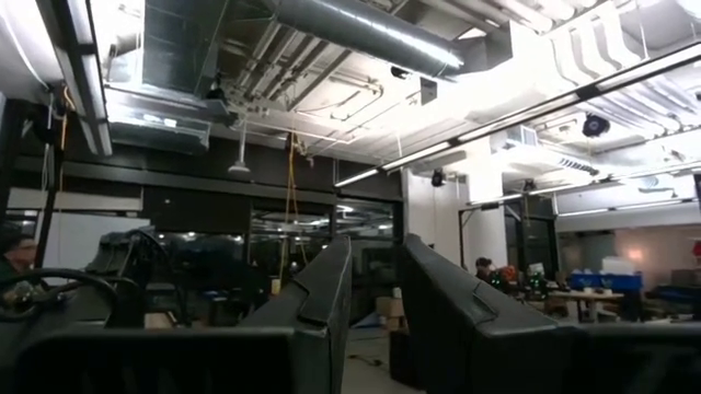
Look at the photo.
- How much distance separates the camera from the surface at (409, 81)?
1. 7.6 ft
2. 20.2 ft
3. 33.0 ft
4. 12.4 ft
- 4.
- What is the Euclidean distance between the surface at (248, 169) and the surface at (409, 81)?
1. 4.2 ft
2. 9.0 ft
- 2.
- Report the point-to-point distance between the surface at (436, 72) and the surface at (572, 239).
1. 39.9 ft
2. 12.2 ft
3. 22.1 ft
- 2.
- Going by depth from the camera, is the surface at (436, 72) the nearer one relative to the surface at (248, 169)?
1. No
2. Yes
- 2.
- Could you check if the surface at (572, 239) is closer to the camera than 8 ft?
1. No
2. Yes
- 1.
